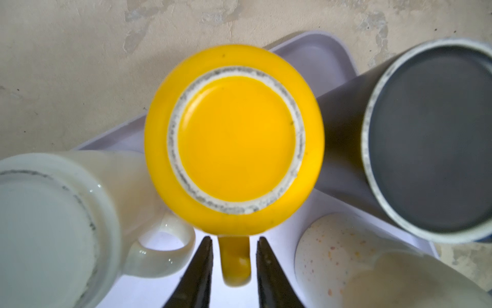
The gap between the jaw tips and the white mug @ [53, 226] is about 8.7 cm.
Looking down the gripper's axis, the fingertips are behind the lavender tray @ [319, 61] by 12.2 cm.
Measured at the fingertips, my distance to the yellow mug @ [234, 138] is 6.3 cm.
Aligning the claw with the lavender tray @ [319, 61] in the end effector's frame takes 8.3 cm right and 8.4 cm up.
